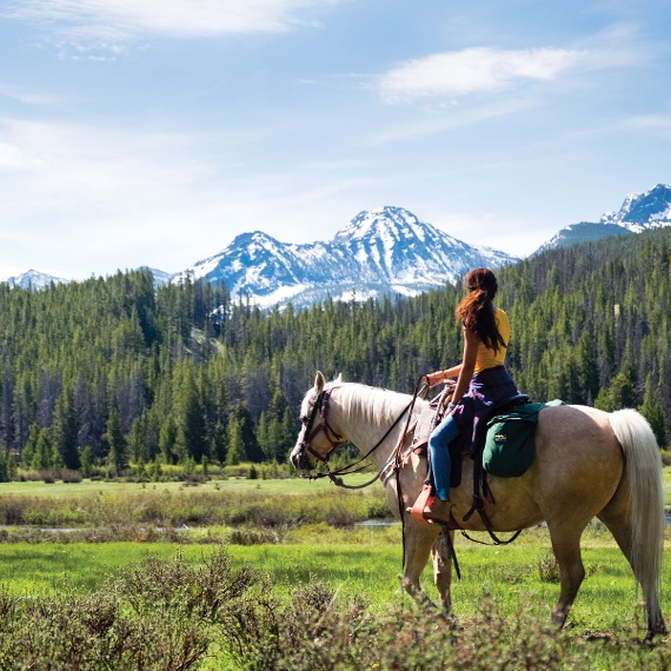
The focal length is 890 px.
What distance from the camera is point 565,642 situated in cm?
821

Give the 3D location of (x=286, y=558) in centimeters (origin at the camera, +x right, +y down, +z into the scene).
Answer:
(-135, 618, 2460)

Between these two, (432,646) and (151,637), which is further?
(151,637)

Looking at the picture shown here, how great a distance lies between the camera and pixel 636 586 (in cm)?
962

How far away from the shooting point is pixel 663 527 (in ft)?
31.3

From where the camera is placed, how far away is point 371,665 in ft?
16.6

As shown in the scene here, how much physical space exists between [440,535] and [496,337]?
2.50 meters

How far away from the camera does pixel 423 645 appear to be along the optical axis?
464cm

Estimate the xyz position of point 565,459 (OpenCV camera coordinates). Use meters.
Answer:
(2.44, 1.32, 9.49)

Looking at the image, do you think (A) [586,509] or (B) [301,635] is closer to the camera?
(B) [301,635]

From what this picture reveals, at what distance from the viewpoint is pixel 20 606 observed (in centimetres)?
1153

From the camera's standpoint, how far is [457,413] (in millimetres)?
10097

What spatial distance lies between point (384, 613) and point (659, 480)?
4.95 meters

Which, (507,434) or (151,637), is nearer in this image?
(151,637)

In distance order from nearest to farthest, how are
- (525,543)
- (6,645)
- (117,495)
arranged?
(6,645)
(525,543)
(117,495)

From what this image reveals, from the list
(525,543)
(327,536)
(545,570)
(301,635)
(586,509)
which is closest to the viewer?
(301,635)

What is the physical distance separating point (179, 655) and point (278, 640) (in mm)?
795

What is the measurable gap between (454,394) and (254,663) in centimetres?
390

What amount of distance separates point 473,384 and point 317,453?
3143 mm

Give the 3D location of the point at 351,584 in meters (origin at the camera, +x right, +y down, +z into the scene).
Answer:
(0.29, 4.59, 16.39)

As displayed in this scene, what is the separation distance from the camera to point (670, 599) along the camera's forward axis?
13804 millimetres

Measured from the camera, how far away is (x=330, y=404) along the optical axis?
12284mm

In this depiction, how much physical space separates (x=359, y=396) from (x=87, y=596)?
4.76 m
